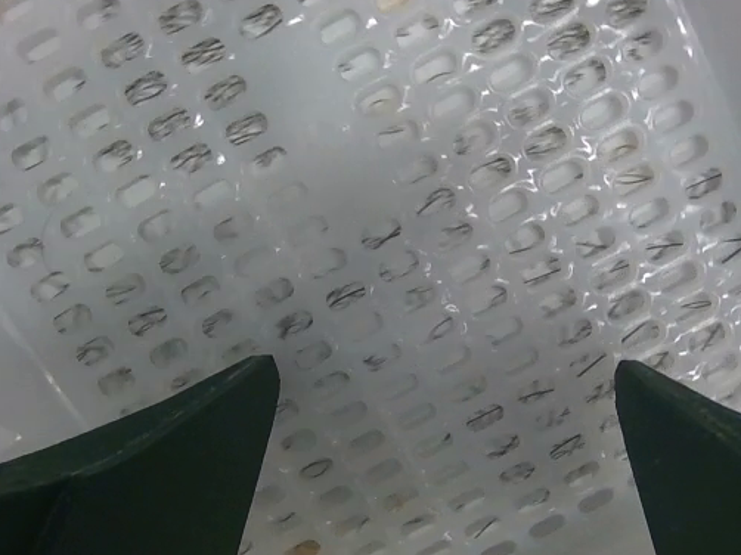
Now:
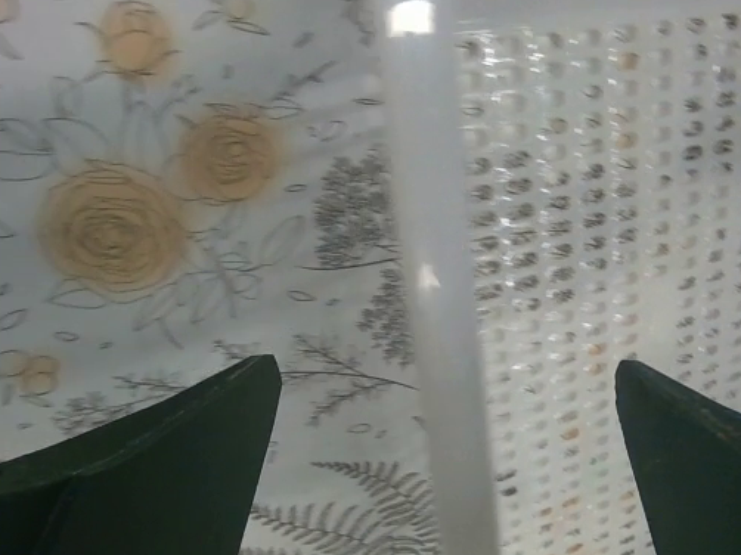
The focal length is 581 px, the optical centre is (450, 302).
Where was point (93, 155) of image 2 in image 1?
out of view
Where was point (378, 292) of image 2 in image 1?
out of view
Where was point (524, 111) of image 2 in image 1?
hidden
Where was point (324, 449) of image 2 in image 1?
out of view
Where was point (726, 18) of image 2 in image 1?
out of view
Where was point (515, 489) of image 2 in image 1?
out of view
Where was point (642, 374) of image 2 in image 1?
on the gripper
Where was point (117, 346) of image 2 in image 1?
out of view
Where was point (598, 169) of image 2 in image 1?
out of view
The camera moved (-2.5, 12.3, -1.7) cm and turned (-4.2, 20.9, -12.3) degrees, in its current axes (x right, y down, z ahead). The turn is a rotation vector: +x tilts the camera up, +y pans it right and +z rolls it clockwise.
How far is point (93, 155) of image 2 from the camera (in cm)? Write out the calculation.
In image 1: out of view, so can't triangulate
Depth ≈ 16.6 cm
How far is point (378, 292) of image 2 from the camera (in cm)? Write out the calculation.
In image 1: out of view, so can't triangulate
Depth ≈ 21.1 cm
